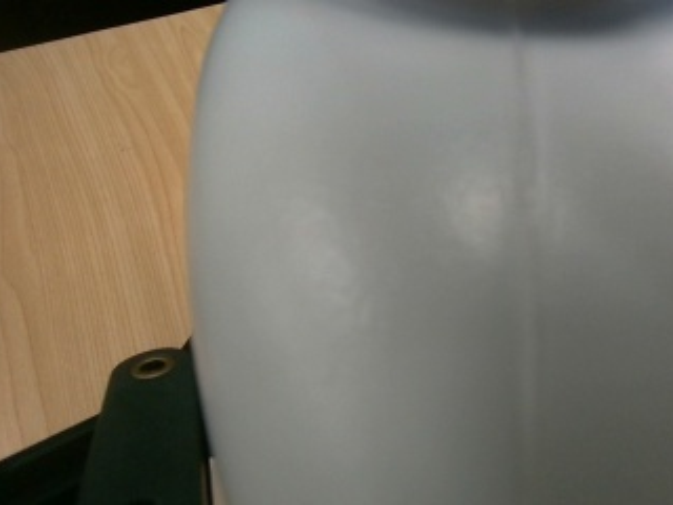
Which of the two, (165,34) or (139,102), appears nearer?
(139,102)

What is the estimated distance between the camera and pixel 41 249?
0.286 metres

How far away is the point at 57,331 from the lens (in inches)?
9.93

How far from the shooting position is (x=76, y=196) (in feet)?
1.024

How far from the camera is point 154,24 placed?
450 mm

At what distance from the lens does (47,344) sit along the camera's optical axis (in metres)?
0.248

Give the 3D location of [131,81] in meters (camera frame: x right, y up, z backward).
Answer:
(-0.169, 0.143, -0.392)

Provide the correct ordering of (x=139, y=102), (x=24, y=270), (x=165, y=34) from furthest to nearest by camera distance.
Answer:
(x=165, y=34) → (x=139, y=102) → (x=24, y=270)

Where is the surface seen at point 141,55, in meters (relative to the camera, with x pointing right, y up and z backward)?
(-0.171, 0.174, -0.416)

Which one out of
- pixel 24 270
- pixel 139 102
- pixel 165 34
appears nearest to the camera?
pixel 24 270

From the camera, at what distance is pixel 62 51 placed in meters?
0.423

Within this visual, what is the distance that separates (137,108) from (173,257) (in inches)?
6.24

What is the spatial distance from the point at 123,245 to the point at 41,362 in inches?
3.05

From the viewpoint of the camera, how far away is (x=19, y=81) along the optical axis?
15.55 inches

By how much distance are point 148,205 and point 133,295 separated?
0.069m

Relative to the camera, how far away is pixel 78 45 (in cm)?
42.9

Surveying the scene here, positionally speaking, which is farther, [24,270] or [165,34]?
[165,34]

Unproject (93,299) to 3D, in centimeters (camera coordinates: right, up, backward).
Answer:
(-13.4, -2.6, -26.3)

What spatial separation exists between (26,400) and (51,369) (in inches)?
0.66

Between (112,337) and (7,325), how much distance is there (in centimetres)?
5.8

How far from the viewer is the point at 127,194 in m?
0.312

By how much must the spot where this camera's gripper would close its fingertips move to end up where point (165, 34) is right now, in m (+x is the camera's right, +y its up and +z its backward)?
(-0.176, 0.209, -0.325)

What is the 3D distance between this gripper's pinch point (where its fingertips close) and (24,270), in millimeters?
258
